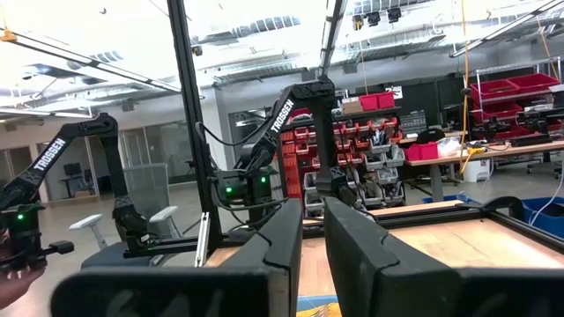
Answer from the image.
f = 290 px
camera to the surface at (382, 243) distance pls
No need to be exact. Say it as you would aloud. seven centimetres
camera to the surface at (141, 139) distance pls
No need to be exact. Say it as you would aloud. four hundred fifty-three centimetres
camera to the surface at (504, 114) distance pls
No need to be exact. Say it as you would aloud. three hundred fifty-two centimetres
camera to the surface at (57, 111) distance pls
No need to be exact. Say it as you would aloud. four hundred thirty-seven centimetres
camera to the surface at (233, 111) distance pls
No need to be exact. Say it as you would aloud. four hundred sixty-nine centimetres
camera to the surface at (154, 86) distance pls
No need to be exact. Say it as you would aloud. four hundred thirty-five centimetres
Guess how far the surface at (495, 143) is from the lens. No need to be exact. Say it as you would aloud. two hundred twenty-two centimetres
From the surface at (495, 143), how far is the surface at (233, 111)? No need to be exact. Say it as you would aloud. three hundred fifty-five centimetres
